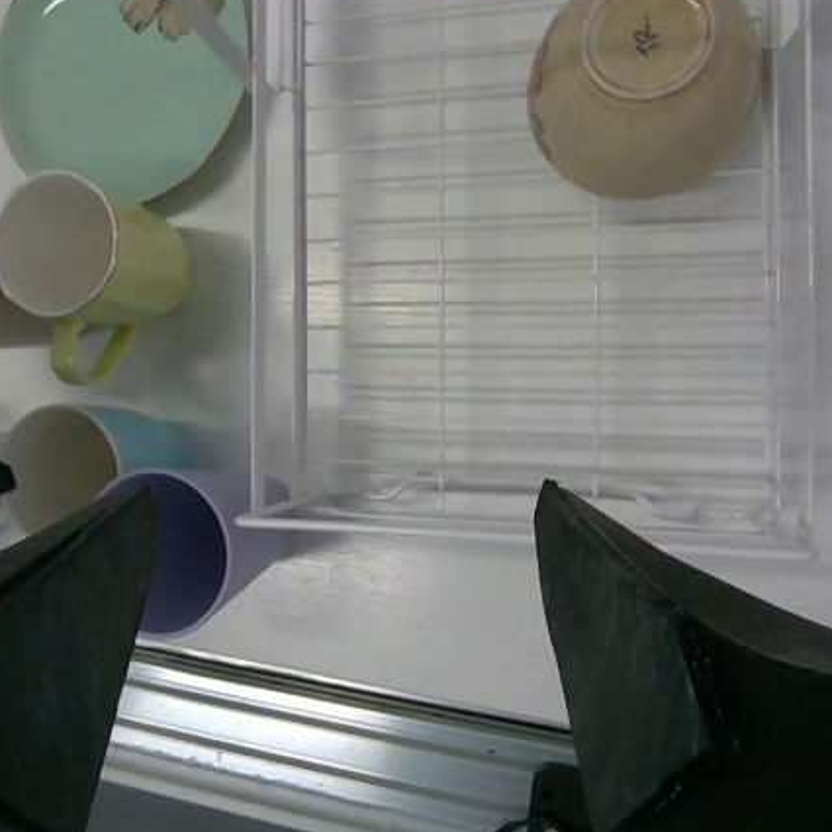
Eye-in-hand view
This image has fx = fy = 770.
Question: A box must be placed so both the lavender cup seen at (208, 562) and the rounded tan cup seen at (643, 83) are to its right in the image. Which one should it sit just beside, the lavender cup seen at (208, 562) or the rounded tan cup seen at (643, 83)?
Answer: The lavender cup.

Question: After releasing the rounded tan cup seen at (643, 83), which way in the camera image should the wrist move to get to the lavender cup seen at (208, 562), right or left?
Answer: Left.

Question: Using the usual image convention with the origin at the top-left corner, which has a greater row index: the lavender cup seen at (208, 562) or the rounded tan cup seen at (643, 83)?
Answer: The lavender cup.

